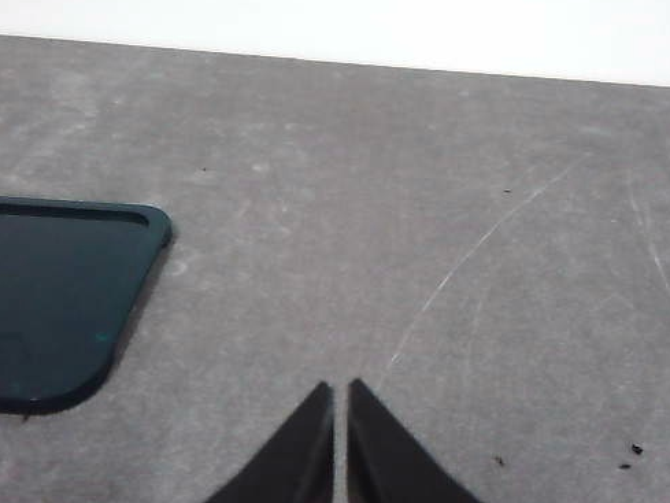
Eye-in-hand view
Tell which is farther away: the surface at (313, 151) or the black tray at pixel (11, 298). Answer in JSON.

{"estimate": "surface at (313, 151)"}

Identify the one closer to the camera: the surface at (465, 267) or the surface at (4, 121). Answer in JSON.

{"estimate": "surface at (465, 267)"}

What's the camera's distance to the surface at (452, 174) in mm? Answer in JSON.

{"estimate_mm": 475}

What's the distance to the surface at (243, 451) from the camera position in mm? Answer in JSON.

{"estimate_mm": 249}

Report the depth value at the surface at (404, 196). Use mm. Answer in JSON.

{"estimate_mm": 440}

